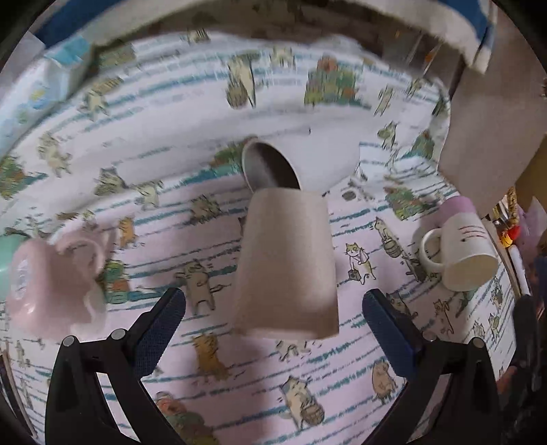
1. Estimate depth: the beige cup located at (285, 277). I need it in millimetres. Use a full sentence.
The z-distance from the camera to the beige cup located at (285, 277) is 117 millimetres.
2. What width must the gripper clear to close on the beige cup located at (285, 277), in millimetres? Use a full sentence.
From the image, the width of the beige cup located at (285, 277) is estimated at 62 millimetres.
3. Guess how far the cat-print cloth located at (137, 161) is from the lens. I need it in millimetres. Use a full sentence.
The cat-print cloth located at (137, 161) is at a depth of 164 millimetres.
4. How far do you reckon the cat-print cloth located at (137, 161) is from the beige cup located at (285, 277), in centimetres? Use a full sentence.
Going straight from the cat-print cloth located at (137, 161) to the beige cup located at (285, 277) covers 17.2 centimetres.
